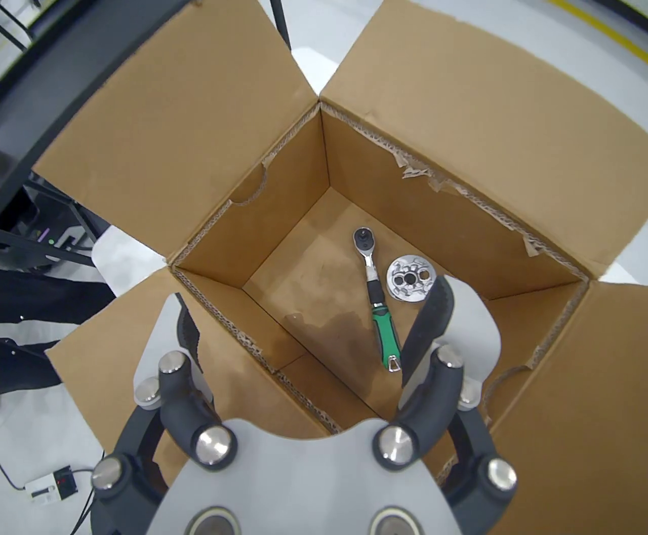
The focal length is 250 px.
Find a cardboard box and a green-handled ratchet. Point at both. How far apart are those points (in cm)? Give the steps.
Cardboard box: at (455, 126), depth ≈ 20.9 cm
Green-handled ratchet: at (377, 299), depth ≈ 33.8 cm
Difference across the image ≈ 17.7 cm
Depth difference = 33.8 − 20.9 = 12.9 cm
Straight-line distance = √(difference across the image² + depth difference²) = √(17.7² + 12.9²) = 21.9 cm
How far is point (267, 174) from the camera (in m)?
0.262
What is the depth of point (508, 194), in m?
0.199
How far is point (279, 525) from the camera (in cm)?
4.7
